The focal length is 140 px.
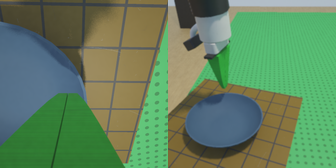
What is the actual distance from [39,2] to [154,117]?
23.5 centimetres

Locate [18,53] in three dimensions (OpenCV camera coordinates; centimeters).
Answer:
(-8.1, -3.7, 16.4)

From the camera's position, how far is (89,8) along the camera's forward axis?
0.154 metres

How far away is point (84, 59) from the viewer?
0.179 meters

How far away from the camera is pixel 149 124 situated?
236 millimetres

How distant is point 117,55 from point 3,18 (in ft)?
0.468

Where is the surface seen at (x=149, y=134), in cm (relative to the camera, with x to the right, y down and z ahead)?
(11.4, 9.0, 24.7)

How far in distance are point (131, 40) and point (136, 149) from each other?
20.4 centimetres

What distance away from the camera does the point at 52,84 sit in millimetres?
187

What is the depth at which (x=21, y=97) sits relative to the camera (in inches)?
7.62

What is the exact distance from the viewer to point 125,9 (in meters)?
0.156

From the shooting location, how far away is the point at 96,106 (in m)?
0.213

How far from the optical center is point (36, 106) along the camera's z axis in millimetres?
202

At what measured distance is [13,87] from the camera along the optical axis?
0.186m

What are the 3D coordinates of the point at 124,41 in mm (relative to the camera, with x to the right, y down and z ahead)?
(49, -52, 172)
